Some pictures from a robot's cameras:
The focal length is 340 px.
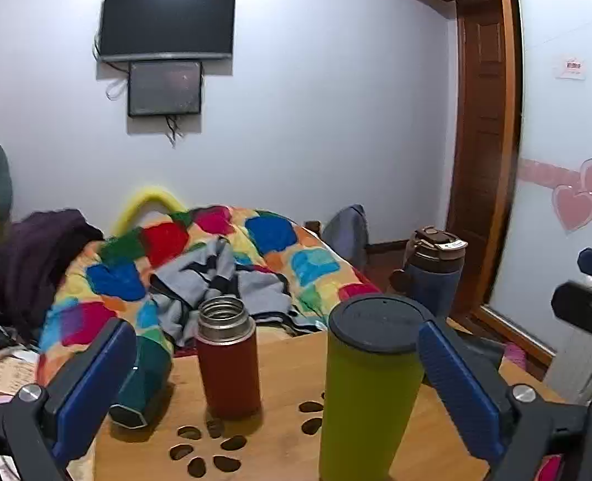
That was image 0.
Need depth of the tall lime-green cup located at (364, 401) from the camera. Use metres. 0.18m from the camera.
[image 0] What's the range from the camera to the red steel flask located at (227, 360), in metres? The depth is 0.29m.
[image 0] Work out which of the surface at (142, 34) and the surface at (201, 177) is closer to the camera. The surface at (142, 34), I think.
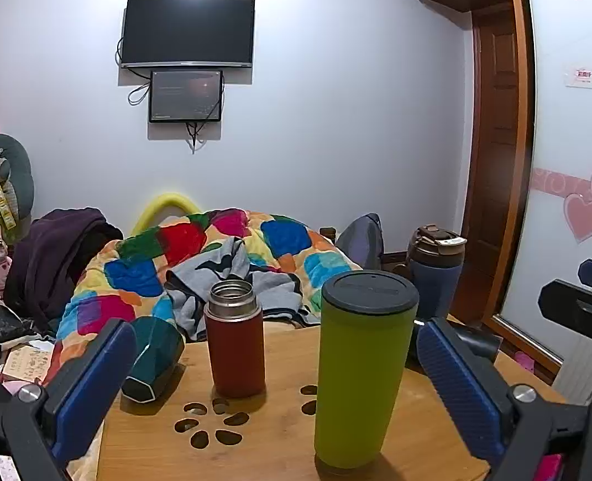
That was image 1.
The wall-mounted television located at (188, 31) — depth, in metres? Estimated at 1.55m.
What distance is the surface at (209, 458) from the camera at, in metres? About 0.27m.
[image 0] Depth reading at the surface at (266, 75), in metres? About 1.82m from the camera.
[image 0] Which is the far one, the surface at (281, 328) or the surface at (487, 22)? The surface at (487, 22) is further away.
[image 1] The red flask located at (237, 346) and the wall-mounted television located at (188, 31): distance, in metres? Looks like 1.83m.
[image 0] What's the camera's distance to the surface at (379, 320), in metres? Looks like 0.19m.
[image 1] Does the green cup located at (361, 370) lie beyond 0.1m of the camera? Yep
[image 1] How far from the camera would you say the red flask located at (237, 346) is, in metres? Approximately 0.33m.
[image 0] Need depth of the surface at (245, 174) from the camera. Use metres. Somewhere near 1.98m.
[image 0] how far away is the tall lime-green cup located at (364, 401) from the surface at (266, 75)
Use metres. ~1.96m
